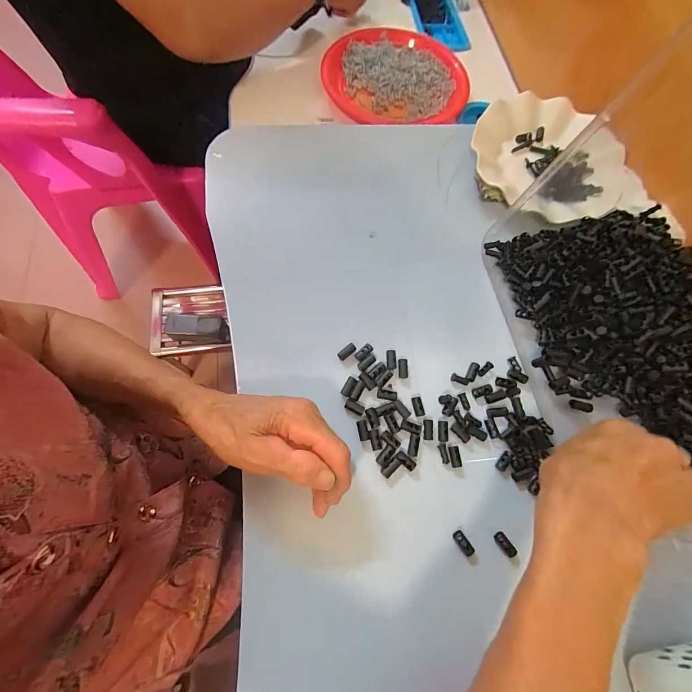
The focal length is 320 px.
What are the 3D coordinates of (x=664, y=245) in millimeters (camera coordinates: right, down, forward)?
(296, -93, 302)

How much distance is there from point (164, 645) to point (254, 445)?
0.291 meters

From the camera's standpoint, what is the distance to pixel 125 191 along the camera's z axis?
28.90 inches

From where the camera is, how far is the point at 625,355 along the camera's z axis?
0.308 metres

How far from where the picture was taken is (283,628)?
0.244 meters

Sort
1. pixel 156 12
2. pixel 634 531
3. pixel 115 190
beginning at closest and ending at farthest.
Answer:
pixel 634 531 → pixel 156 12 → pixel 115 190

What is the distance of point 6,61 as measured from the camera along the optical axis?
0.747 meters

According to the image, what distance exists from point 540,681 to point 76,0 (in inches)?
33.00

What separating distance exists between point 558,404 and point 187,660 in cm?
45.7

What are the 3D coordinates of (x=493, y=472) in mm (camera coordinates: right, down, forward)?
(132, 113, 291)

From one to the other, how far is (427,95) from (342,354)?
1.560 feet

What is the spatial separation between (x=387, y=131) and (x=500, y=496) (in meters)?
0.414

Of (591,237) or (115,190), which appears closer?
(591,237)

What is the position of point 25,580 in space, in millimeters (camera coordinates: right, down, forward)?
(-166, 121, 168)

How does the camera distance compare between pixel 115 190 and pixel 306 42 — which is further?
pixel 115 190

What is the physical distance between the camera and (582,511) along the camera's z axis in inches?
7.44

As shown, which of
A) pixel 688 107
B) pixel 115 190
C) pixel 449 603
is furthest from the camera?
pixel 115 190

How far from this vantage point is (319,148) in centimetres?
37.4

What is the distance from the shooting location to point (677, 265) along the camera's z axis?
29.4cm

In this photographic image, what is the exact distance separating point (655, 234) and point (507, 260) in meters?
0.128

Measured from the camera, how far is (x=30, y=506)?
179 millimetres

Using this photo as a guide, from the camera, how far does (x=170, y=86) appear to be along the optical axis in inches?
20.86

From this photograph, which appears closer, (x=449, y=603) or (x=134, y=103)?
(x=449, y=603)
